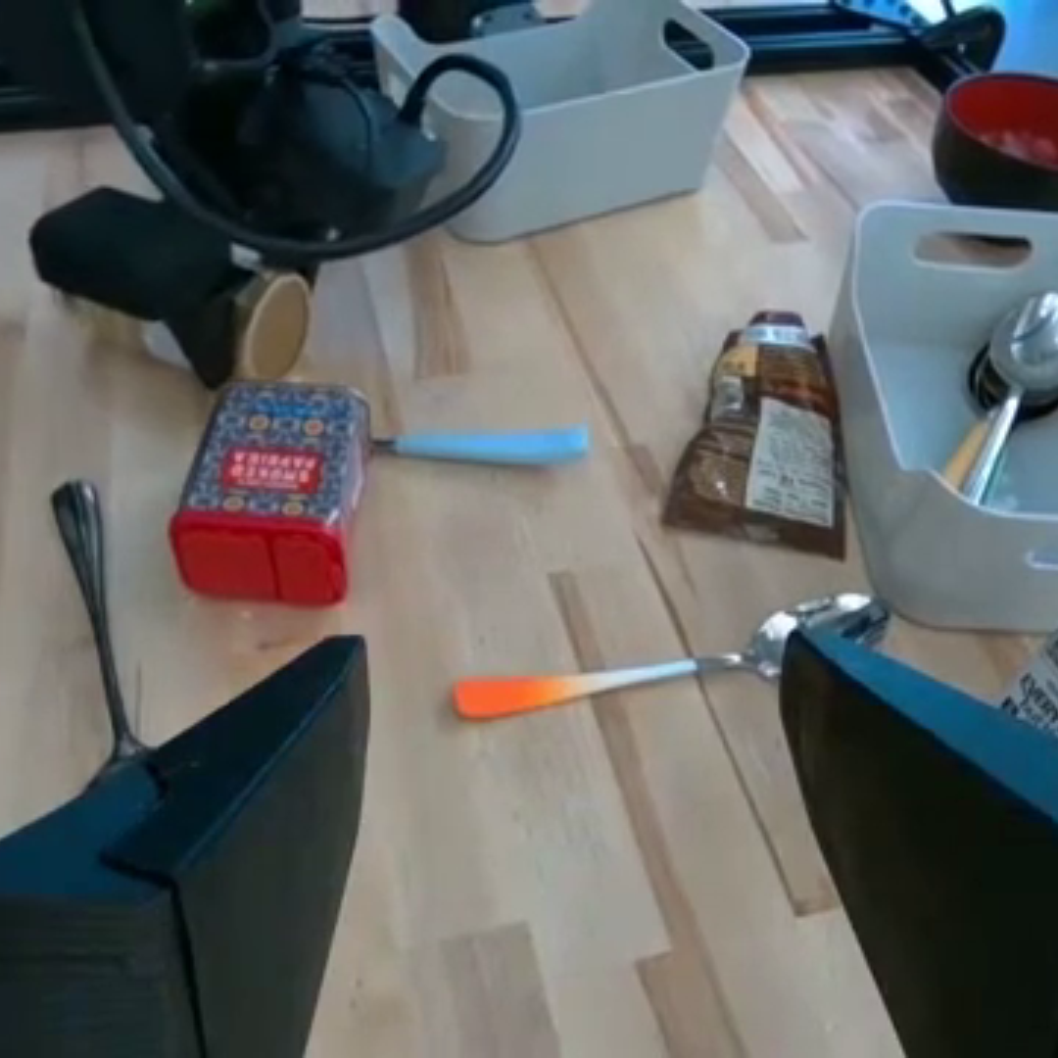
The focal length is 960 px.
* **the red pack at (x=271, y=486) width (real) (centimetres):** 6
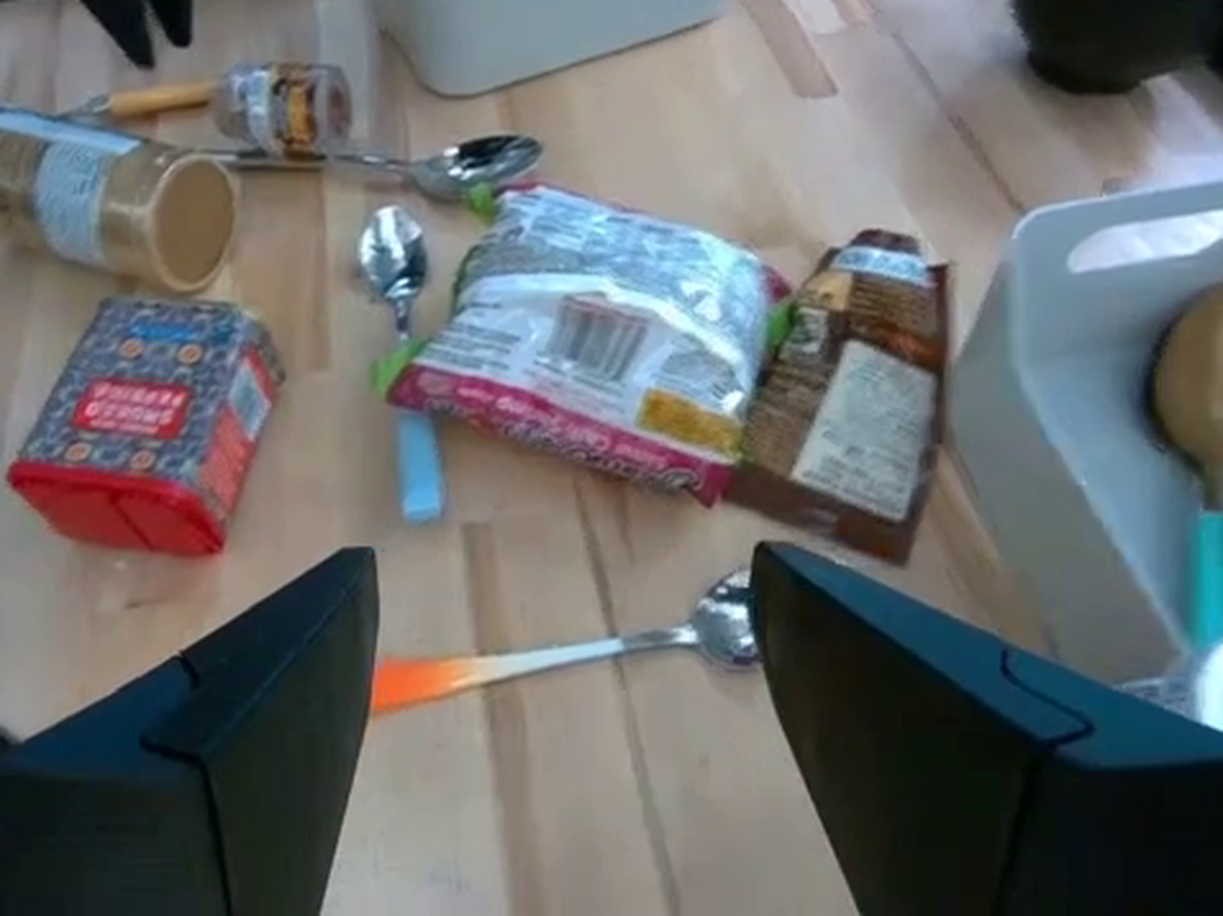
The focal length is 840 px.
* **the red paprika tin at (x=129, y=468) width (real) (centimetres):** 7
